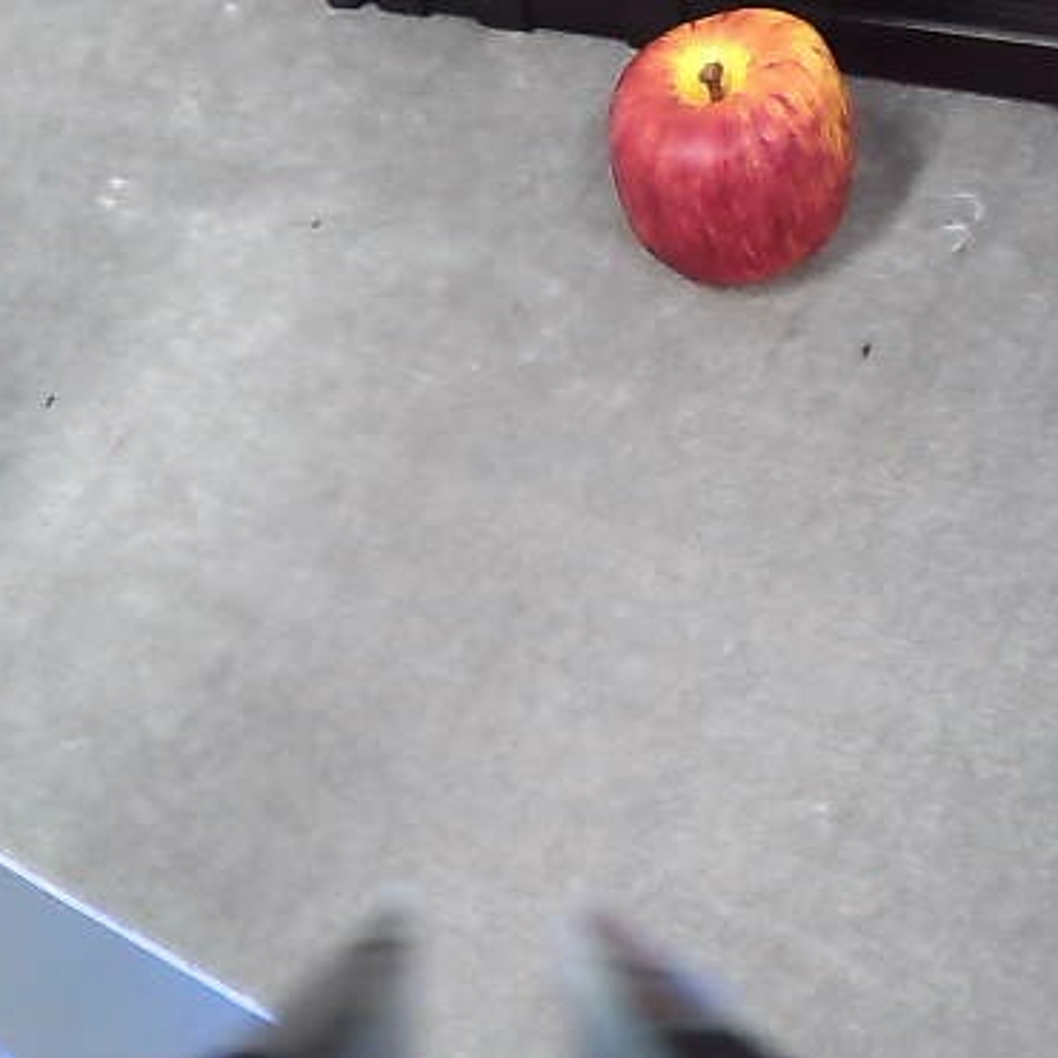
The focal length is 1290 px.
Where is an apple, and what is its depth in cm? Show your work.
Pixel: (736, 107)
Endpoints: (616, 177), (849, 119)
Apparent span = sqrt((849 - 616)**2 + (177 - 119)**2) = 240 px
Real span ~ 6.7 cm
Distance = focal length * real span / apparent span = 1290 * 6.7 / 240 = 36.0 cm
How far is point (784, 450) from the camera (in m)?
0.387
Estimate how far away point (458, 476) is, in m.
0.419
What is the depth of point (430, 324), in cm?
44.9
